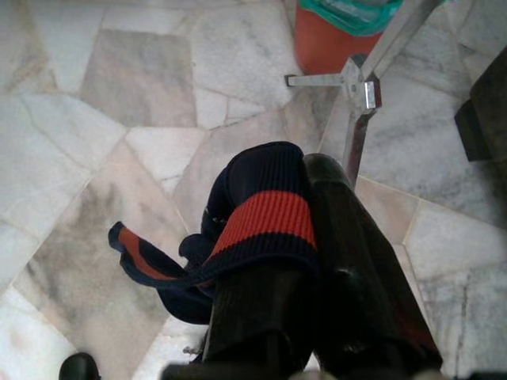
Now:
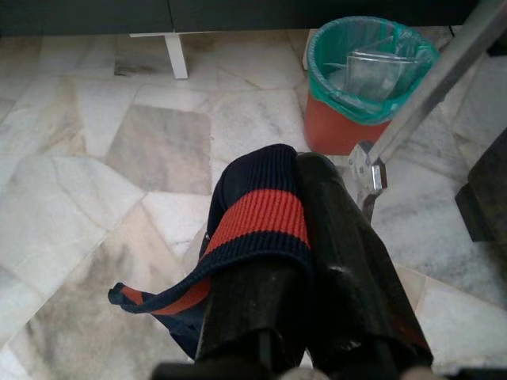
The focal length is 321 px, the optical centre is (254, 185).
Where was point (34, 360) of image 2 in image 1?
[40, 297]
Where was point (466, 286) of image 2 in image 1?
[458, 205]
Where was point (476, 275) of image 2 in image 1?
[469, 195]
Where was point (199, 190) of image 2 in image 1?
[184, 122]
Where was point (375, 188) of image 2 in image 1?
[368, 108]
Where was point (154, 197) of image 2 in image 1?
[137, 133]
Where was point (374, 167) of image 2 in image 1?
[367, 84]
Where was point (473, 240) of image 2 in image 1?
[469, 159]
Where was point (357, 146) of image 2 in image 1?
[349, 60]
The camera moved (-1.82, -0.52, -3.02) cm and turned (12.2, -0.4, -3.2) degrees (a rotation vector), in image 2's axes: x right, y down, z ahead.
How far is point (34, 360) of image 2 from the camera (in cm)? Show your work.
Match in image 1: (40, 297)
Lens distortion: small
With the camera's turn undone = (40, 297) rotated by (-12.2, 0.4, 3.2) degrees = (13, 366)
Disparity in x = 13 - 34 = -21 px
Pixels from centre = 13 - 254 = -241 px
Depth = (focal length * move right - pixels from centre * move ahead) / disparity = (321 * (-1.82) - (-241) * (-3.02)) / (-21) = (-584.22 - 727.82) / (-21) = -1312.04 / (-21) = 62.5 cm
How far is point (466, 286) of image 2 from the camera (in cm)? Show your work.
Match in image 1: (458, 205)
Lens distortion: small
With the camera's turn undone = (458, 205) rotated by (-12.2, 0.4, 3.2) degrees = (466, 288)
Disparity in y = 288 - 286 = 2 px, too small to triangulate
Estimated depth ~ 72.3 cm
